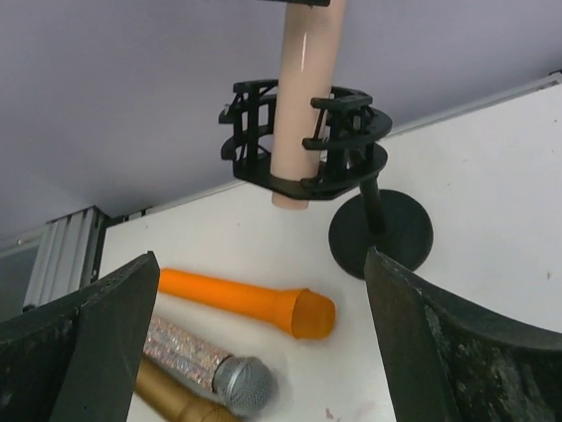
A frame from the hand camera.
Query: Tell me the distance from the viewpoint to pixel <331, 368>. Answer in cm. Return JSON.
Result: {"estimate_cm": 36.9}
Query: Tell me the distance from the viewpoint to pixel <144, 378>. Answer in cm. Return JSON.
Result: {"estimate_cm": 38.4}
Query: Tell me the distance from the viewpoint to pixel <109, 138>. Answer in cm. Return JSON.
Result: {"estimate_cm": 51.1}
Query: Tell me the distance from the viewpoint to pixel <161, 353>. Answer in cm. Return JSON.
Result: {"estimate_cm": 39.1}
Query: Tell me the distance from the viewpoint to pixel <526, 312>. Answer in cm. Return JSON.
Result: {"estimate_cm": 34.5}
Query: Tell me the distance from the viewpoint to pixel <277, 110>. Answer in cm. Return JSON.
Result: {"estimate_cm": 23.9}
